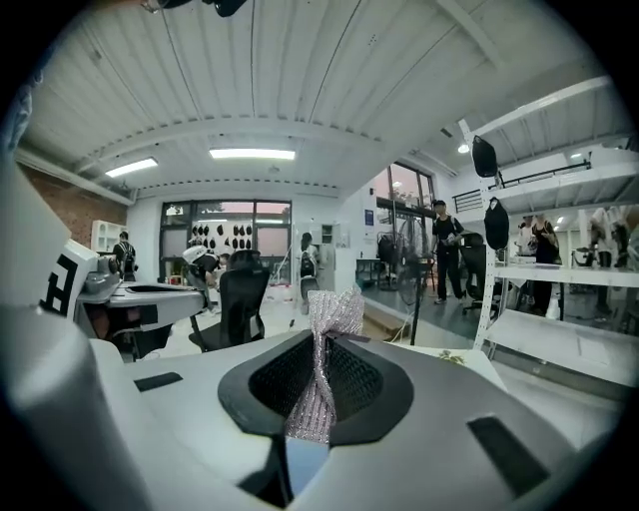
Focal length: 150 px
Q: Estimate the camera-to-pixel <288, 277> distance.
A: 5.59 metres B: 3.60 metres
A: B
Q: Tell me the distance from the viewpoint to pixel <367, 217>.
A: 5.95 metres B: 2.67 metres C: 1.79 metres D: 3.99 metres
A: D
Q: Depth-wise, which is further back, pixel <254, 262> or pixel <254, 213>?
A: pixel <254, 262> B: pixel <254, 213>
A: B
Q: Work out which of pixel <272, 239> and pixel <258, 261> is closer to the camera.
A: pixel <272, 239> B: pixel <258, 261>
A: B
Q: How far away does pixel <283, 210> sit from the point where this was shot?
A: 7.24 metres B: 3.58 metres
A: B
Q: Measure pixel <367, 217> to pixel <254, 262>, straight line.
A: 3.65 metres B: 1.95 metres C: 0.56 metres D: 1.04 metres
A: A
